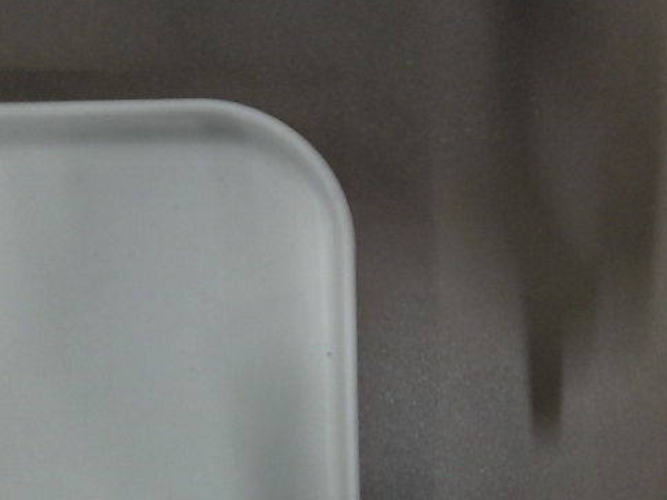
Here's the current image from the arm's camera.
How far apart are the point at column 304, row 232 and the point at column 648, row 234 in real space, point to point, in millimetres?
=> approximately 90 mm
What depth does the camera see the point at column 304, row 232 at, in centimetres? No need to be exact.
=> approximately 17 cm
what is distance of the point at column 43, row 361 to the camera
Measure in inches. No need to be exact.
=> approximately 7 in
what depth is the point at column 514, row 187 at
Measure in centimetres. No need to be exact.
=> approximately 16 cm
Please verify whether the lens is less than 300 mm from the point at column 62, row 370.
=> yep
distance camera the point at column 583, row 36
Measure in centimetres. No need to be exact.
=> approximately 15 cm
